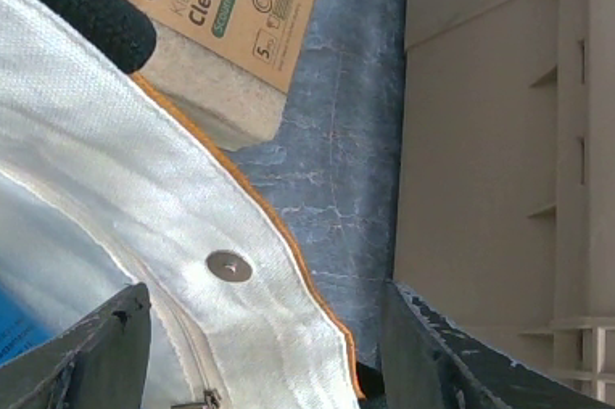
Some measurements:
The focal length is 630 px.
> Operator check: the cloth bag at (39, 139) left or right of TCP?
left
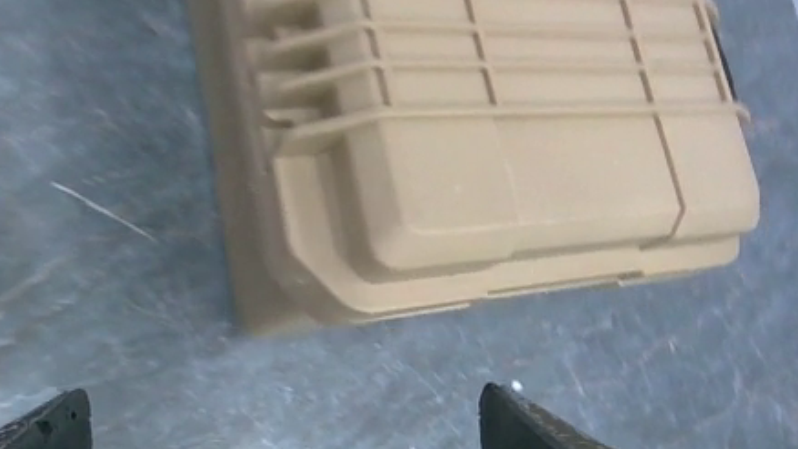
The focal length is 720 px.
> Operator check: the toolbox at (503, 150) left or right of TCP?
right
